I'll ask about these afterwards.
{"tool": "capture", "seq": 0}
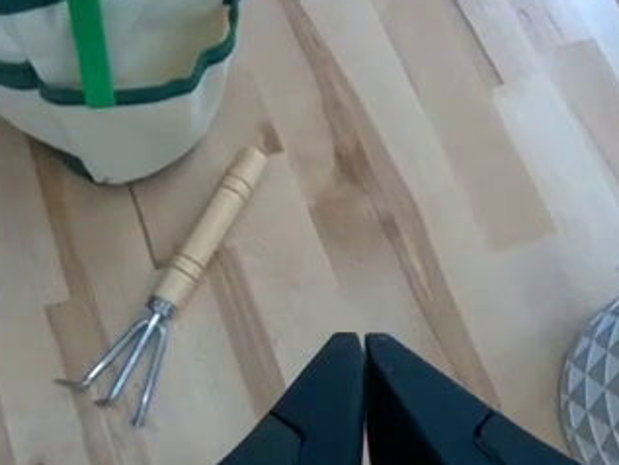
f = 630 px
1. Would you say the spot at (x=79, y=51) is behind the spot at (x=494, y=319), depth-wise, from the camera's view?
No
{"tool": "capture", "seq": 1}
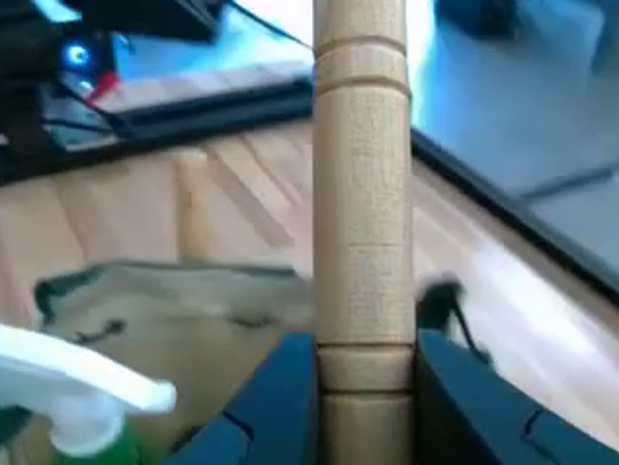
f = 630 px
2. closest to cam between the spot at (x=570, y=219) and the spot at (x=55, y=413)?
Pretty sure it's the spot at (x=55, y=413).
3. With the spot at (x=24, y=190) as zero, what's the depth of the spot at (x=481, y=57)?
Close to 257.7 centimetres.
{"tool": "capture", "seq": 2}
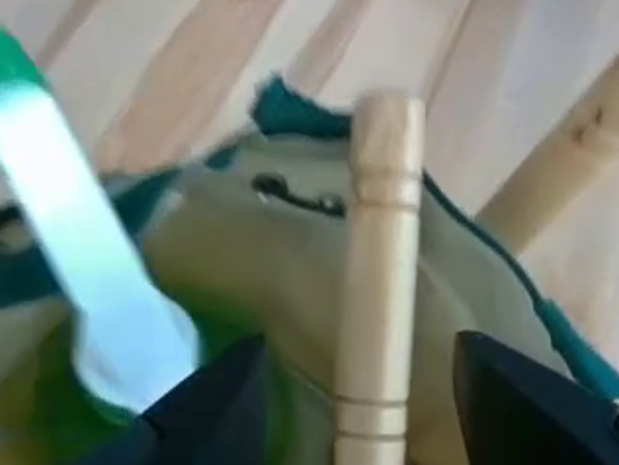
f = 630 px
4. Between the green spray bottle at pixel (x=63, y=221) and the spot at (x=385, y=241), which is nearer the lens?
Looks like the green spray bottle at pixel (x=63, y=221).
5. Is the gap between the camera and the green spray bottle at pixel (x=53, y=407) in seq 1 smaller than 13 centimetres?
No
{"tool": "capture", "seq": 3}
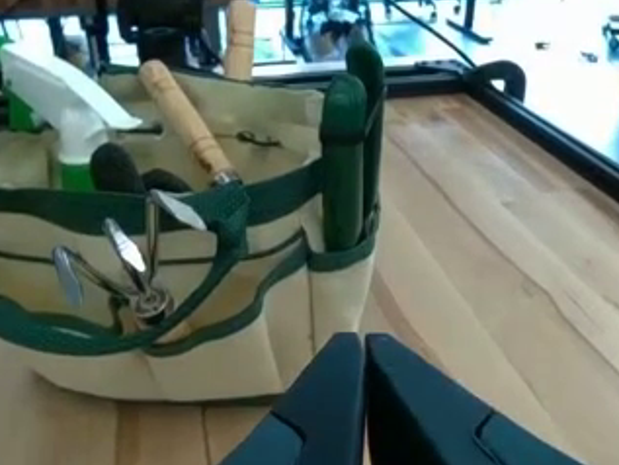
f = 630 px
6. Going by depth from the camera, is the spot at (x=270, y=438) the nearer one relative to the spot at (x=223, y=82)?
Yes
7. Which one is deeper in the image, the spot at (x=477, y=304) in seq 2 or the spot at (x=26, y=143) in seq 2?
The spot at (x=477, y=304) in seq 2 is further away.
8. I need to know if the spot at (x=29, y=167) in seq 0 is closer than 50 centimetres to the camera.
Yes
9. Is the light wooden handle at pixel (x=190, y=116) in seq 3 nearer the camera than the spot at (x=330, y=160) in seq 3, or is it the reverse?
The nearer one is the spot at (x=330, y=160) in seq 3.
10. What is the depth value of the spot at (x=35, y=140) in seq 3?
I'd estimate 30.6 centimetres.
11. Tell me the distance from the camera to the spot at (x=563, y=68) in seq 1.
310.3 centimetres, roughly.
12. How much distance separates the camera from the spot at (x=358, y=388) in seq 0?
It's roughly 8.4 centimetres from the lens.
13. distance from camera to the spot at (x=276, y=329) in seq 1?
It's about 30.4 centimetres away.
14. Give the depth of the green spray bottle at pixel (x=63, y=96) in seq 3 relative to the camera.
The green spray bottle at pixel (x=63, y=96) in seq 3 sits about 29.6 centimetres away.
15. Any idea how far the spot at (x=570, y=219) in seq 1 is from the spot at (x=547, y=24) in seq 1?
They're about 178.7 centimetres apart.
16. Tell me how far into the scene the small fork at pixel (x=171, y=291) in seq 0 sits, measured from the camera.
31.5 centimetres.
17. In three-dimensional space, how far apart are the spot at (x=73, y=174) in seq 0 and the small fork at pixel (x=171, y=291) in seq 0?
That's roughly 8.8 centimetres.
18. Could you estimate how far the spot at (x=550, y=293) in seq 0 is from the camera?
It's 34.7 centimetres away.
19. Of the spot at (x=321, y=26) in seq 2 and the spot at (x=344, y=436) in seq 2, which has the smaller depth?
The spot at (x=344, y=436) in seq 2 is closer to the camera.
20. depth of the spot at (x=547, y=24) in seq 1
344.2 centimetres from the camera.
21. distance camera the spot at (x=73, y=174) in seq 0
It's about 34.3 centimetres away.
